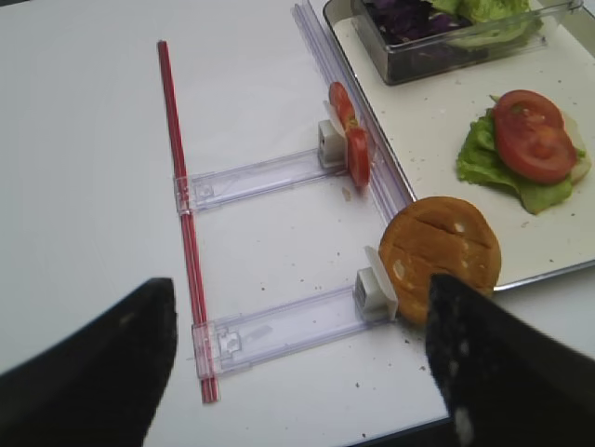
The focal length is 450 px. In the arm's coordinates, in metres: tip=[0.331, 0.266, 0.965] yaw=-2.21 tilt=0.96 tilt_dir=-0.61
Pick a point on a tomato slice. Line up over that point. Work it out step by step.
Tomato slice: at (534, 144)
Where the gripper would land: (313, 423)
Gap right in the image ≈ 0.180 m
Gap up in the image ≈ 0.191 m
Image right, in the arm's axes = (cos(yaw), sin(yaw)) = (cos(-2.21), sin(-2.21)) = (-0.597, -0.803)
Image up, in the arm's axes = (-sin(yaw), cos(yaw)) = (0.803, -0.597)
Move = gap right × image right + gap up × image up = 0.180 × (-0.597, -0.803) + 0.191 × (0.803, -0.597) = (0.046, -0.259) m
Goal = tip + move = (0.331, 0.266) + (0.046, -0.259) = (0.377, 0.007) m
Distance to move = √(0.046² + (-0.259)²) = 0.263 m
Lined up to begin with (within 0.02 m)? 0.263 ≥ 0.02, so no
